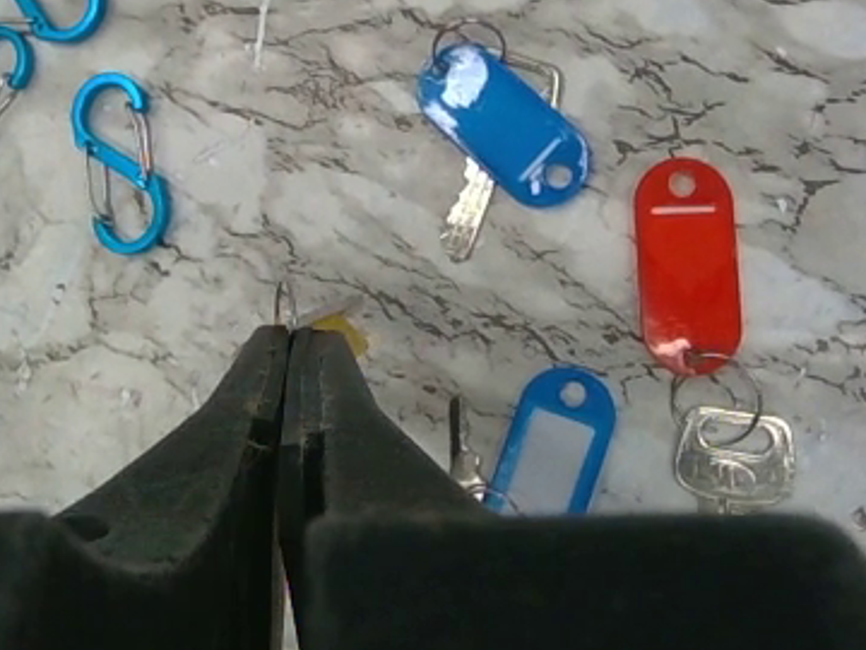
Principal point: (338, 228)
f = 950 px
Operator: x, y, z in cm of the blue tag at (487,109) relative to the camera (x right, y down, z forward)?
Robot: (3.6, -2.9, 22.8)
